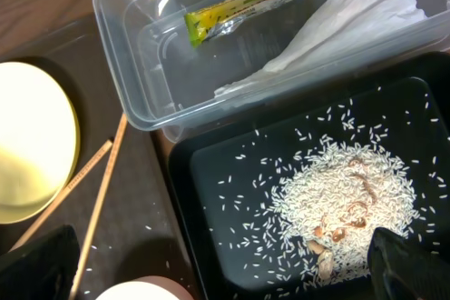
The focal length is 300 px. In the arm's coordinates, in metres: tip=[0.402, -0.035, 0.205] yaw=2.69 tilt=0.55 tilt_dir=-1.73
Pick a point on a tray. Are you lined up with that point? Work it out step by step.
Tray: at (431, 79)
Spot straight below the gripper: (257, 199)
Offset right in the image ≈ 0.165 m
Offset up in the image ≈ 0.114 m
Image right, in the arm's axes = (cos(yaw), sin(yaw)) = (cos(2.69), sin(2.69)) = (-0.900, 0.436)
Image up, in the arm's axes = (-sin(yaw), cos(yaw)) = (-0.436, -0.900)
Move = offset right × image right + offset up × image up = 0.165 × (-0.900, 0.436) + 0.114 × (-0.436, -0.900) = (-0.198, -0.031) m
Target = tip + move = (0.402, -0.035) + (-0.198, -0.031) = (0.204, -0.066) m
Length of the move = √((-0.198)² + (-0.031)²) = 0.200 m
Lined up (within 0.02 m)? 0.200 ≥ 0.02, so no
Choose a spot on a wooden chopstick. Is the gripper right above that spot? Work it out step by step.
Wooden chopstick: at (106, 146)
Spot straight below the gripper: (257, 199)
Offset right in the image ≈ -0.169 m
Offset up in the image ≈ 0.056 m
Image right, in the arm's axes = (cos(yaw), sin(yaw)) = (cos(2.69), sin(2.69)) = (-0.900, 0.436)
Image up, in the arm's axes = (-sin(yaw), cos(yaw)) = (-0.436, -0.900)
Move = offset right × image right + offset up × image up = -0.169 × (-0.900, 0.436) + 0.056 × (-0.436, -0.900) = (0.128, -0.124) m
Target = tip + move = (0.402, -0.035) + (0.128, -0.124) = (0.530, -0.159) m
Length of the move = √(0.128² + (-0.124)²) = 0.178 m
Lined up (within 0.02 m)? 0.178 ≥ 0.02, so no
